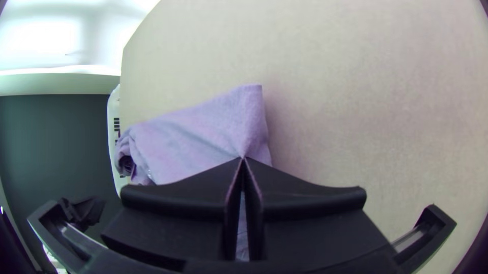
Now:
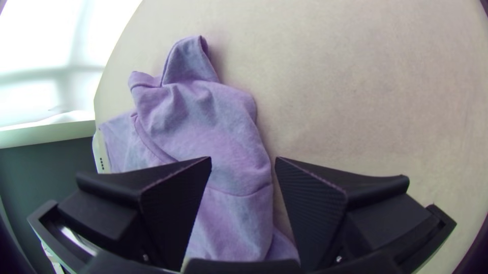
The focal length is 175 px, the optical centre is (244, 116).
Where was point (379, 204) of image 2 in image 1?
on the gripper
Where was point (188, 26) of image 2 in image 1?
out of view
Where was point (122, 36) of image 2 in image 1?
out of view
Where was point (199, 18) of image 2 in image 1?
out of view
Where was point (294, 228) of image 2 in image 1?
on the gripper
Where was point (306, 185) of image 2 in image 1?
on the gripper
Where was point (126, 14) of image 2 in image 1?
out of view
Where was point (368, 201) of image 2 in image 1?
on the gripper
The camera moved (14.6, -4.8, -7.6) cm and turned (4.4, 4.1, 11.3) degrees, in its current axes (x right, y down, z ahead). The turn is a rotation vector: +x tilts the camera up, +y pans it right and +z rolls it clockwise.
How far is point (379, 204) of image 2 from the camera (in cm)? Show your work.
In image 1: it moves with the camera, so can't triangulate
Estimated depth ≈ 3.7 cm
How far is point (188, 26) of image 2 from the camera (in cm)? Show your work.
In image 1: out of view, so can't triangulate
Estimated depth ≈ 17.1 cm
